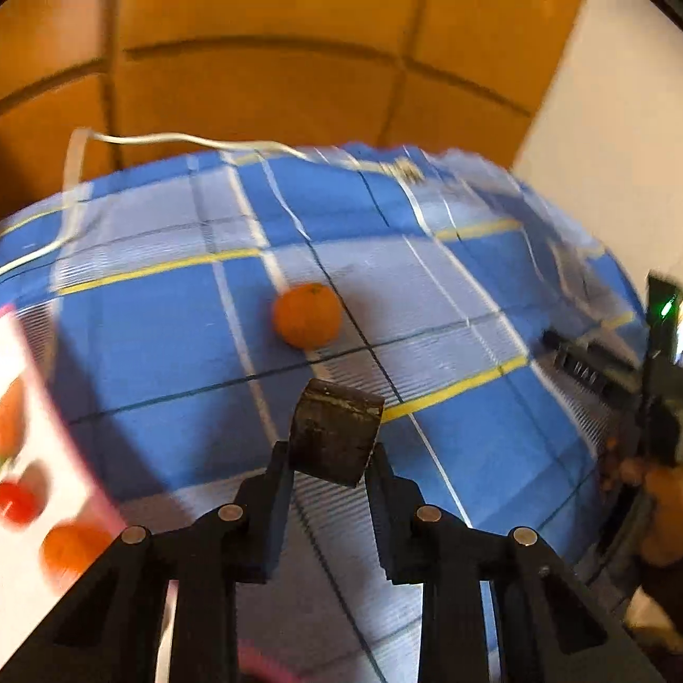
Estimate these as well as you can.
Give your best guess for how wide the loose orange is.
~0.041 m

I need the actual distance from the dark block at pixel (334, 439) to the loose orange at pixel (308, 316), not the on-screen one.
~0.089 m

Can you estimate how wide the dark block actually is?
~0.029 m

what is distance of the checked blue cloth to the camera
~0.182 m

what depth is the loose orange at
~0.178 m

